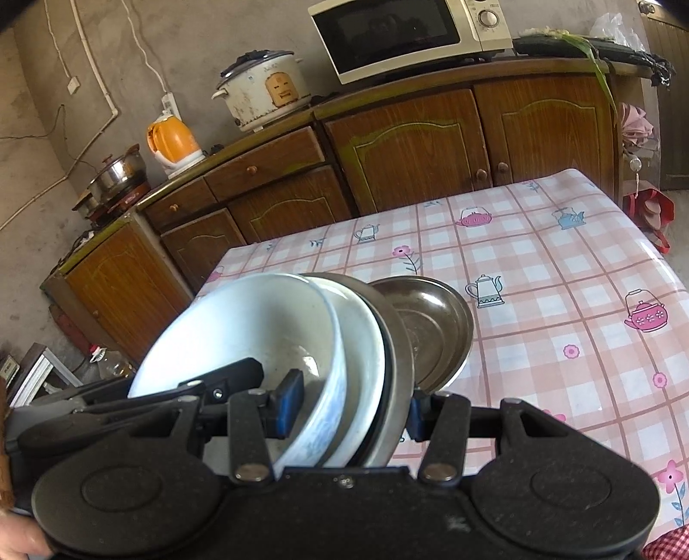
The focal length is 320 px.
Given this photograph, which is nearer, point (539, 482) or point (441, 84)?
point (539, 482)

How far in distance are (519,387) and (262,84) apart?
3.231 feet

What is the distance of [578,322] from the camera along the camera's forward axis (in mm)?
300

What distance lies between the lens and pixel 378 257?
1.792 ft

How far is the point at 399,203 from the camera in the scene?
815 millimetres

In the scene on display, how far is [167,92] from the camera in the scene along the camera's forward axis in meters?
1.092

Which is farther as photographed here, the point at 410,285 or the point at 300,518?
the point at 410,285

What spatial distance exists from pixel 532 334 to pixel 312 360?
11.13 inches

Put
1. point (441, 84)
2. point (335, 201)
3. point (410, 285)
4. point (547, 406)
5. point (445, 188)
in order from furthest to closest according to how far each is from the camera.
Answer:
1. point (335, 201)
2. point (445, 188)
3. point (441, 84)
4. point (410, 285)
5. point (547, 406)

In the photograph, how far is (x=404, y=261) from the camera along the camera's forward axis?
0.514m

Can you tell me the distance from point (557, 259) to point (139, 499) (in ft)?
1.612

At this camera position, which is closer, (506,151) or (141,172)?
(506,151)

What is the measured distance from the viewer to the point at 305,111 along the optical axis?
70.1cm

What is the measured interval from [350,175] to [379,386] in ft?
2.527

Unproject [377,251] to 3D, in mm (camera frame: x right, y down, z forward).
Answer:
(56, -91, 563)

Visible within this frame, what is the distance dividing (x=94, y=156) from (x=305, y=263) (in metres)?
1.831

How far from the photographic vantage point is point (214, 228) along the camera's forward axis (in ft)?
3.238

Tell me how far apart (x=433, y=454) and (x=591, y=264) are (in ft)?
1.427

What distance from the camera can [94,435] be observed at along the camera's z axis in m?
0.079

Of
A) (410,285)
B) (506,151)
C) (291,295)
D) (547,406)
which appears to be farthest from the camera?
(506,151)

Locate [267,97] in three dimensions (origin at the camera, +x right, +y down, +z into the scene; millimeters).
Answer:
(-235, -619, 803)

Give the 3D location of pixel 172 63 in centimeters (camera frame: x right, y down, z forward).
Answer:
(-78.5, -108.4, 99.3)

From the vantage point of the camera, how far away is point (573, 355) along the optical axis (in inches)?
10.90
